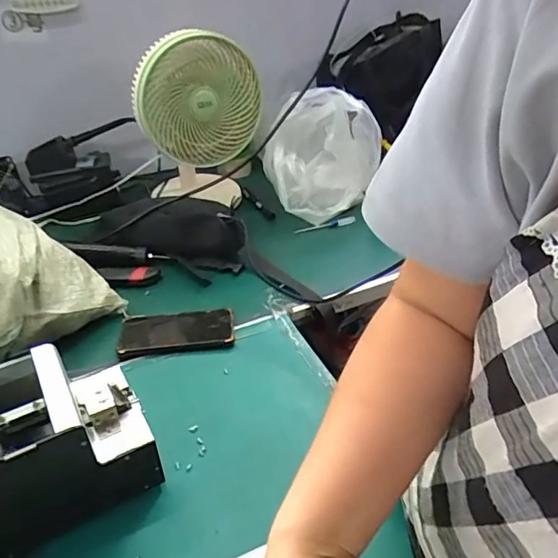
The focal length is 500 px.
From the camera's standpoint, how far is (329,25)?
2.097 metres

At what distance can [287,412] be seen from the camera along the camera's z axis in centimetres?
63.2

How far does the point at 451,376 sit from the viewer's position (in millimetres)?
337

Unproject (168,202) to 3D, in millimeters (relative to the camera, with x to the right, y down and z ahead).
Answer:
(-198, -137, 897)

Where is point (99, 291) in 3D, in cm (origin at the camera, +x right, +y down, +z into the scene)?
(-27.8, 2.0, 77.1)

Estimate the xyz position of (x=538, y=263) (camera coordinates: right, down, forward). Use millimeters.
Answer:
(128, -8, 246)

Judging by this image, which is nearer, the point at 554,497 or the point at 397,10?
the point at 554,497

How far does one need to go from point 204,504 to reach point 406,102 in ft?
3.315

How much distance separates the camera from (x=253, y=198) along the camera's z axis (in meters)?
1.124

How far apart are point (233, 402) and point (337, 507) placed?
0.364 meters

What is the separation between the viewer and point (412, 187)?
292 millimetres

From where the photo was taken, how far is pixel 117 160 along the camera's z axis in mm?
1172

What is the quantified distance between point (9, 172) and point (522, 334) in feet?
3.419

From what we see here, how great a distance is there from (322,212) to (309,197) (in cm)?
3.9

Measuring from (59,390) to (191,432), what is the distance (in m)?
0.162

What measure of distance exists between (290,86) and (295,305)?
155.2cm

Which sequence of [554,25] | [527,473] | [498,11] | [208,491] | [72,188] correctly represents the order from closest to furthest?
1. [554,25]
2. [498,11]
3. [527,473]
4. [208,491]
5. [72,188]

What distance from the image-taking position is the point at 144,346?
28.57 inches

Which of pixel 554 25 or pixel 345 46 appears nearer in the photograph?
pixel 554 25

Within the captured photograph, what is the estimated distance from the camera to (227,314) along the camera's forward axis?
2.537 ft

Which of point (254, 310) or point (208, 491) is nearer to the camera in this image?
point (208, 491)

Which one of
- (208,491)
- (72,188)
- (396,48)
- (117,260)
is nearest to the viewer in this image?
(208,491)

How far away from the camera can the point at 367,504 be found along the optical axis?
30.1 centimetres
